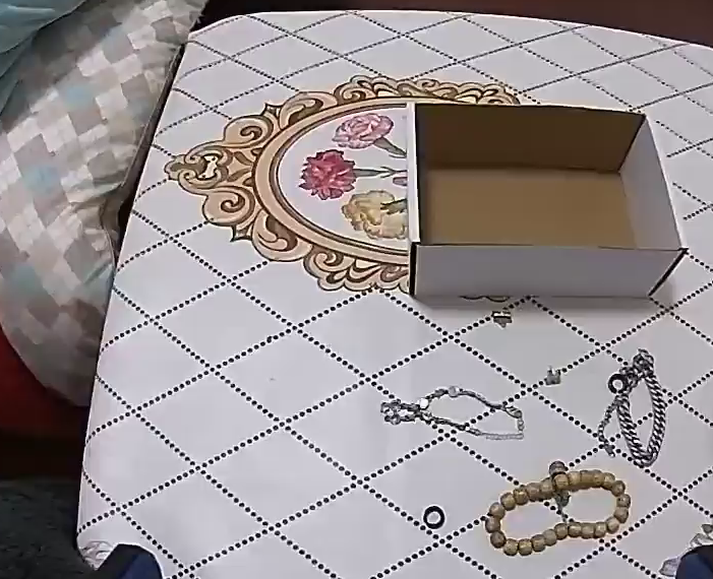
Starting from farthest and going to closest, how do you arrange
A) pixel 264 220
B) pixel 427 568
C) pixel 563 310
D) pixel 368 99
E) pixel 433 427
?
pixel 368 99, pixel 264 220, pixel 563 310, pixel 433 427, pixel 427 568

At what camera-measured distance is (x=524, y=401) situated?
393 mm

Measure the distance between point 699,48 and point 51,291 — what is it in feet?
2.156

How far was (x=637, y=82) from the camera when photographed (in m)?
0.525

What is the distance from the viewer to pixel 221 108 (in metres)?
0.528

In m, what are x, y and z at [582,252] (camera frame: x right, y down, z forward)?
(0.139, -0.025, 0.368)

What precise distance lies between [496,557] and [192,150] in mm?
392

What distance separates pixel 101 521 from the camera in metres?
0.370

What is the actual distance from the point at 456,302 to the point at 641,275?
0.428 ft

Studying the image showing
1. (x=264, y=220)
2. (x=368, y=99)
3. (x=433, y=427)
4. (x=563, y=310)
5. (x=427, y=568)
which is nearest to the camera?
(x=427, y=568)

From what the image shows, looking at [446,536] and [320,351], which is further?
[320,351]

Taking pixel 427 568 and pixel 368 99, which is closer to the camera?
pixel 427 568

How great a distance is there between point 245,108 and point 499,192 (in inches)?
9.06

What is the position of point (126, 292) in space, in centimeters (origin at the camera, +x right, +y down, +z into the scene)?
(-17.3, -0.1, 44.8)

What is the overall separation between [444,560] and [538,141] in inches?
12.10

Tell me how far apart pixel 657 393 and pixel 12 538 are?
1.395 ft

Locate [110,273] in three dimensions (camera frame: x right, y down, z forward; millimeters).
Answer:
(-205, -17, 493)

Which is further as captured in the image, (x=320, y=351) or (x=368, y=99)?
(x=368, y=99)

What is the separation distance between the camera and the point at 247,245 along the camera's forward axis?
460 mm

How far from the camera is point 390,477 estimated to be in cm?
37.6

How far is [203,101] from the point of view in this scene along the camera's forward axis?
0.533 metres

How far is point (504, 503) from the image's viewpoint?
35.7 cm

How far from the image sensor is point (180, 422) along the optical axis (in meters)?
0.400
